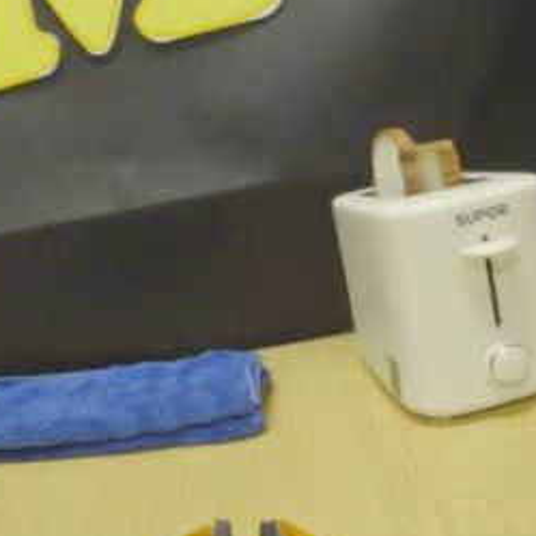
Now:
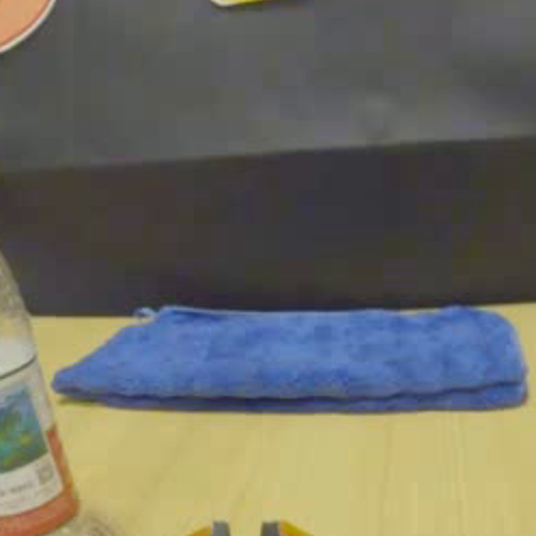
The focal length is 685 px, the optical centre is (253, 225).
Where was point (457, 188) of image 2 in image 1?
[207, 239]
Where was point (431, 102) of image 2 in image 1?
[172, 162]
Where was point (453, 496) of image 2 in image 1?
[171, 520]
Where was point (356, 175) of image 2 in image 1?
[113, 238]
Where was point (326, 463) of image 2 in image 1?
[72, 501]
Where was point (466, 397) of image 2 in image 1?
[204, 431]
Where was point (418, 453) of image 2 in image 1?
[153, 485]
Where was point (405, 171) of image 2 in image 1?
[157, 229]
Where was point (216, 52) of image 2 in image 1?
out of view
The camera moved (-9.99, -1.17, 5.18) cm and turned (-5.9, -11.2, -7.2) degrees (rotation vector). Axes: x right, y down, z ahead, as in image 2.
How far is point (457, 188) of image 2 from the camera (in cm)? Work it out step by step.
Match in image 1: (207, 239)
Lens distortion: too large to triangulate
Depth ≈ 61.4 cm
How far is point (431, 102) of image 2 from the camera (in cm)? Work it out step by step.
Match in image 1: (172, 162)
Lens distortion: too large to triangulate
Depth ≈ 60.9 cm
